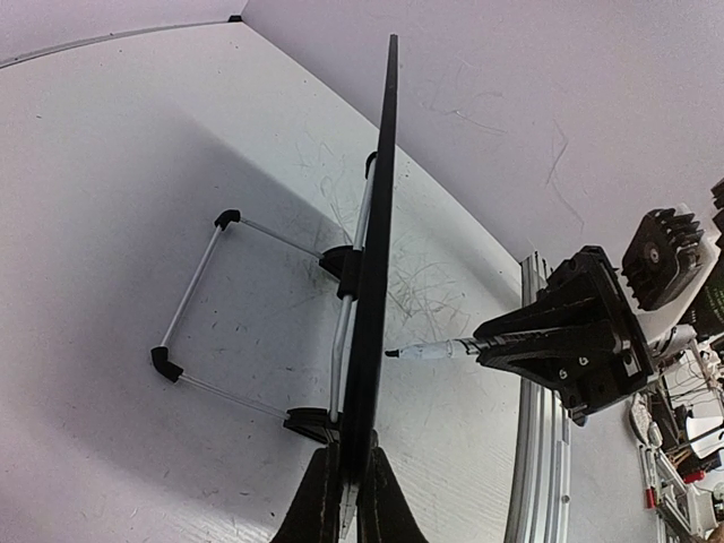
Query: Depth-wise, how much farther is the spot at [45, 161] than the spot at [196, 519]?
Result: About 6 centimeters.
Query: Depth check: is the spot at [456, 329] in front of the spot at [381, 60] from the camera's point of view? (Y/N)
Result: Y.
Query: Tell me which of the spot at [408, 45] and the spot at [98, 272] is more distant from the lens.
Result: The spot at [408, 45].
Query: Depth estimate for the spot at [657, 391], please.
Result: About 73 centimeters.
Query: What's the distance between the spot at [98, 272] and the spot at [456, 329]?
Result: About 37 centimeters.
